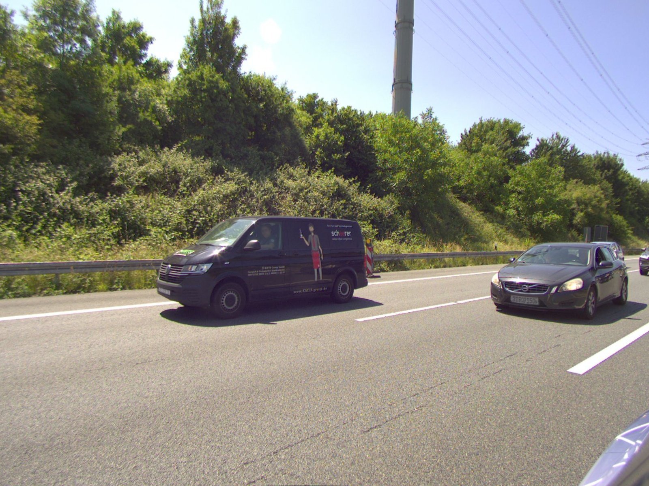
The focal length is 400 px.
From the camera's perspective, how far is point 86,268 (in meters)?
10.8

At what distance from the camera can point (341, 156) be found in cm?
2799

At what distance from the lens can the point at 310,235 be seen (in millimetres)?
8614

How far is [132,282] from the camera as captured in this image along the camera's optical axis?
1136 cm

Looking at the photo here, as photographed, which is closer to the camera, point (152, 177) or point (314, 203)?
point (152, 177)

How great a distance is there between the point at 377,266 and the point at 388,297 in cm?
828

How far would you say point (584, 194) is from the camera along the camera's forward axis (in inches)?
2105

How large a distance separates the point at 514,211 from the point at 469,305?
37.6 metres

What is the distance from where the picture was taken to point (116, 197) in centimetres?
1554

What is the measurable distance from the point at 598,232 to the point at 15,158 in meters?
56.9

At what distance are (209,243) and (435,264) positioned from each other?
16.4 m

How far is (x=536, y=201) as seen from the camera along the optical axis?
141ft

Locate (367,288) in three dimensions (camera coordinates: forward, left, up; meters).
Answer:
(11.87, -1.25, -1.28)

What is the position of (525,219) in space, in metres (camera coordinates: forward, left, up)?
(41.67, -20.22, 2.26)

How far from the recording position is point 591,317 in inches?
313

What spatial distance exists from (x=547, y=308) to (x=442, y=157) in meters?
22.8

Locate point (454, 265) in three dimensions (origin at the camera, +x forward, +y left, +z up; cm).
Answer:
(2300, -726, -123)

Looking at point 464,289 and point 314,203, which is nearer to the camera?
point 464,289

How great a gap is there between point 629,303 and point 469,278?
6.19 m

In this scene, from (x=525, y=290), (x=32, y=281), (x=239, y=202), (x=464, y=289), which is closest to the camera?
(x=525, y=290)

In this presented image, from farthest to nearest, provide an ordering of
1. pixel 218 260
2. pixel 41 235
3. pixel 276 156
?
pixel 276 156, pixel 41 235, pixel 218 260

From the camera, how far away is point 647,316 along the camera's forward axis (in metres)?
8.18

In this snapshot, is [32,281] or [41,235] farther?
[41,235]
